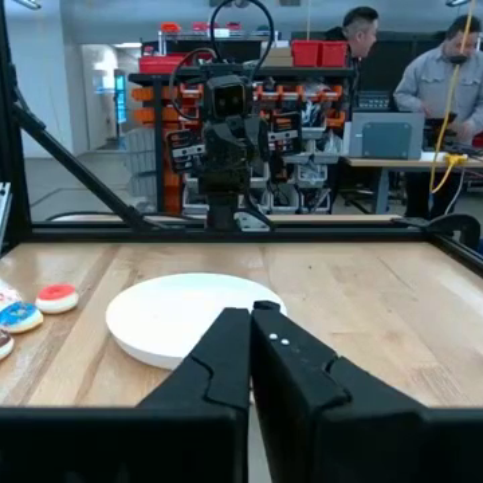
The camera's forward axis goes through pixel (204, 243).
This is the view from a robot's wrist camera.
[request] vector from the fingertips to the tiny blue donut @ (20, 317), camera axes (x right, y down, z forward), in m?
[reply] -0.208, 0.060, 0.347
